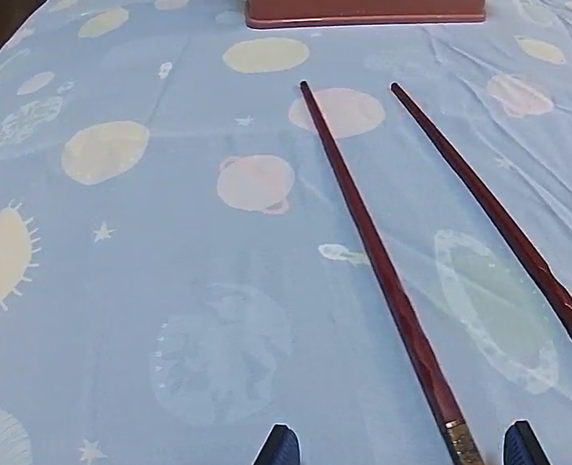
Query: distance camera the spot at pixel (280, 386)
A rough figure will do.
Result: 148 mm.
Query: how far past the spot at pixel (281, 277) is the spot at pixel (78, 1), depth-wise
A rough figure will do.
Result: 258 mm.
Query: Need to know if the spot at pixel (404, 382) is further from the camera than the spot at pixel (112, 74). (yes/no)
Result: No.
